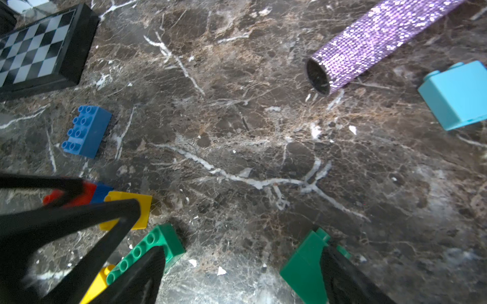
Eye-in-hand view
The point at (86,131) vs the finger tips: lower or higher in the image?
higher

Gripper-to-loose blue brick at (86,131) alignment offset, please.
7.9in to the left / 0.6in up

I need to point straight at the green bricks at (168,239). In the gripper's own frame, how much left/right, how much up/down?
2.6in to the left / 1.8in down

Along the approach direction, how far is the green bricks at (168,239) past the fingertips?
1.7in

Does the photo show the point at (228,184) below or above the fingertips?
above

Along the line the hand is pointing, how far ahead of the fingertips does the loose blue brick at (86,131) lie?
5.7in

